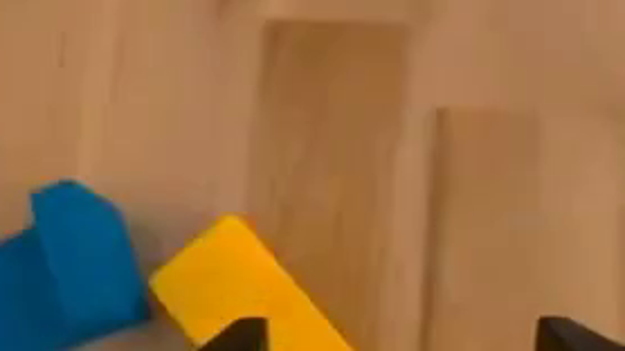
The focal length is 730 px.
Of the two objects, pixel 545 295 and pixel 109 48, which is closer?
pixel 545 295

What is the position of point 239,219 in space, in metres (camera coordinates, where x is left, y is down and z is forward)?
(0.017, 0.011, 0.178)

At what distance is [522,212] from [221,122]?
0.251 ft

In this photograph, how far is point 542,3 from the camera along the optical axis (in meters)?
0.18

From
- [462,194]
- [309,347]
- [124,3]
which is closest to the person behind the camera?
[309,347]

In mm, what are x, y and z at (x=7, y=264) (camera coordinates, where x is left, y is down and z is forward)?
(70, 21, 172)

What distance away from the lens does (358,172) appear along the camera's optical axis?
0.18 metres

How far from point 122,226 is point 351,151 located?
5.6 cm

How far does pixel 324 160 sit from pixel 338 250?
2.2 cm

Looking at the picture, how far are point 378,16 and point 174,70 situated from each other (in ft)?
0.17

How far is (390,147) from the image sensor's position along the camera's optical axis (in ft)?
0.59

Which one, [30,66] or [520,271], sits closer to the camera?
[520,271]

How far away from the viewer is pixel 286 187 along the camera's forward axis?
17.9 centimetres

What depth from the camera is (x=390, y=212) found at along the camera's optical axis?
0.17 metres

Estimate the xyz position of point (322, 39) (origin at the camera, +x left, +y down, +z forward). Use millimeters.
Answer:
(-3, -34, 187)

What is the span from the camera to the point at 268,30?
0.19 meters

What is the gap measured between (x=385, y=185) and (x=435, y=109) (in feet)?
0.07

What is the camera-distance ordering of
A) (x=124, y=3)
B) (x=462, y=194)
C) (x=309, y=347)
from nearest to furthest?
1. (x=309, y=347)
2. (x=462, y=194)
3. (x=124, y=3)

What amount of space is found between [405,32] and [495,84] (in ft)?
0.09

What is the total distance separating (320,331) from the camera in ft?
0.50

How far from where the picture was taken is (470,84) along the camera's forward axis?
18.1cm

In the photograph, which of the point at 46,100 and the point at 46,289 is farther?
the point at 46,100

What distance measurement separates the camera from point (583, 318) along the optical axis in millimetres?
164
